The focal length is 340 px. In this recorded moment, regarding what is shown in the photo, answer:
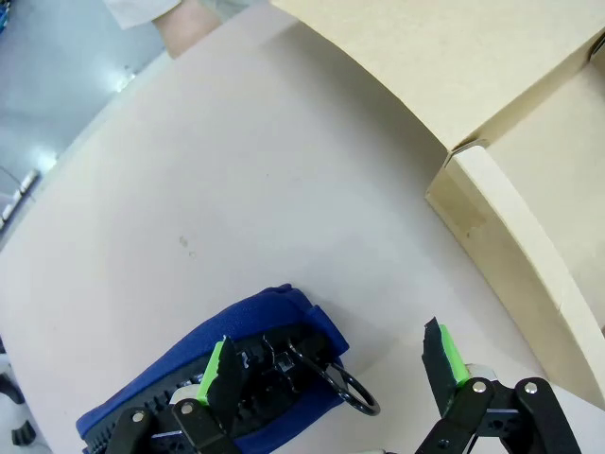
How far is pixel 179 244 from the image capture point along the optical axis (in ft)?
0.878

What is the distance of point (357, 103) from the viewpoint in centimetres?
26.1

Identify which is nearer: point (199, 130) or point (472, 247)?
point (472, 247)

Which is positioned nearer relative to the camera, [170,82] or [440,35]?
[440,35]

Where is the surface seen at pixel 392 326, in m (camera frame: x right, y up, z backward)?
(0.064, -0.067, -0.231)

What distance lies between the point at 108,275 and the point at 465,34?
0.337 meters

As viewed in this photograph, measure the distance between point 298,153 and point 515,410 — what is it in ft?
0.741

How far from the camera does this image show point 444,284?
23.0 cm

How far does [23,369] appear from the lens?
282 millimetres

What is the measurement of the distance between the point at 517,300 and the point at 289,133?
0.206 m

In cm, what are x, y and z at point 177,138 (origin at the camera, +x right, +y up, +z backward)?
(-11.1, 8.3, -28.3)

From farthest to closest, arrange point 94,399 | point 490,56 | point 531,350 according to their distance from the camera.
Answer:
point 94,399 > point 531,350 > point 490,56

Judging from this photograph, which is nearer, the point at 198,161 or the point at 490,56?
the point at 490,56

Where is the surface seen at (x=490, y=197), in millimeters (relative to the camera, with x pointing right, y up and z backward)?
(90, 17, -148)

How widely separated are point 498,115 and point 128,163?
0.300 metres

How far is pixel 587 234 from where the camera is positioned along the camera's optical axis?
21.2cm

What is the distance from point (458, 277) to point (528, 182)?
0.098 m

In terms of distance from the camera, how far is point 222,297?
0.255m

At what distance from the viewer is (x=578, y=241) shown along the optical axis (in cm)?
21.3

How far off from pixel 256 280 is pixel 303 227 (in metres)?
0.053

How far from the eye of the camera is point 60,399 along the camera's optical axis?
0.268 m

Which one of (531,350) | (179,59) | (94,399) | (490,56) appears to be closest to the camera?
(490,56)

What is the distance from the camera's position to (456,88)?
0.531ft
